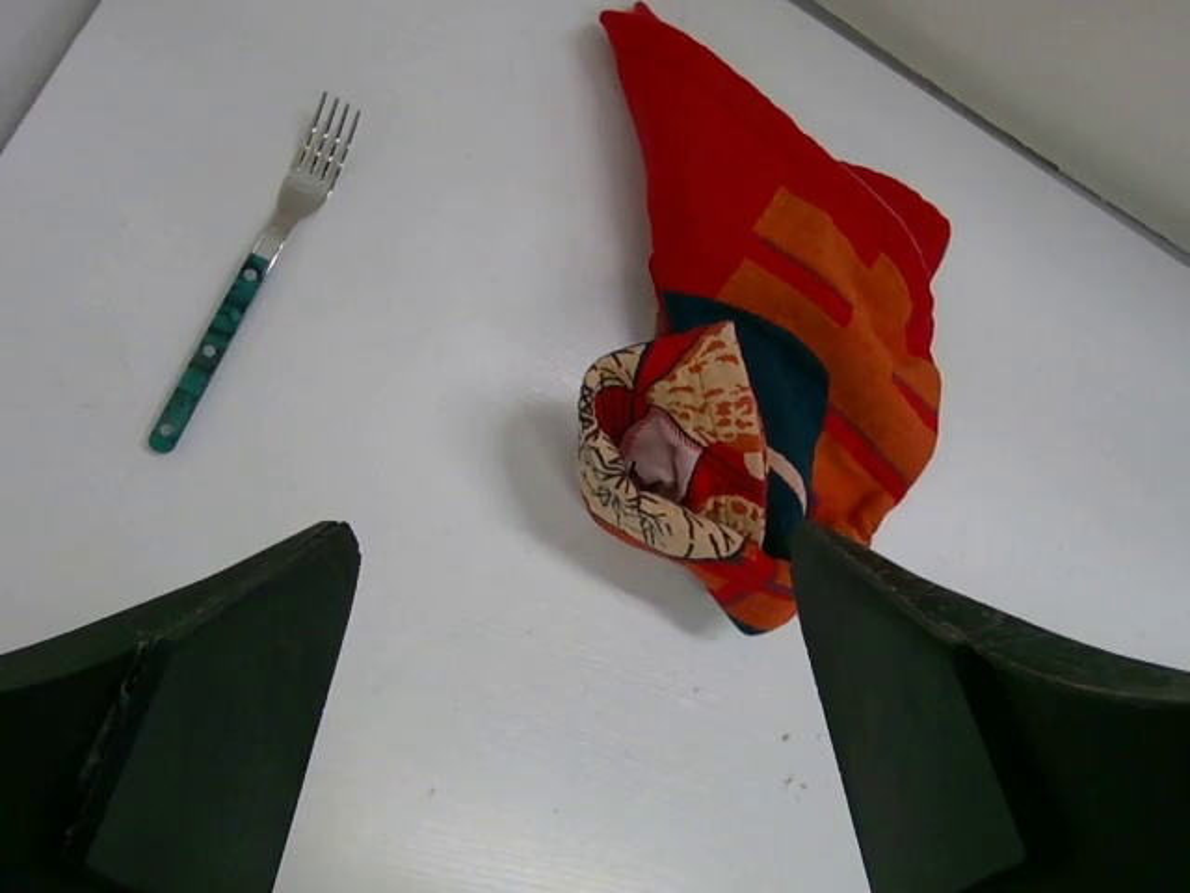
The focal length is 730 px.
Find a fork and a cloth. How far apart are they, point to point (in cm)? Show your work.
Fork: pixel (317, 168), depth ≈ 41.0 cm
Cloth: pixel (778, 404), depth ≈ 42.8 cm
Offset across the image ≈ 29.7 cm
Depth offset = 42.8 − 41.0 = 1.8 cm
Straight-line distance = √(offset across the image² + depth offset²) = √(29.7² + 1.8²) = 29.8 cm
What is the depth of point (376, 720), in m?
0.39
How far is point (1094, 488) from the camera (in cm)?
56.0
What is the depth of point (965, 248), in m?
0.55
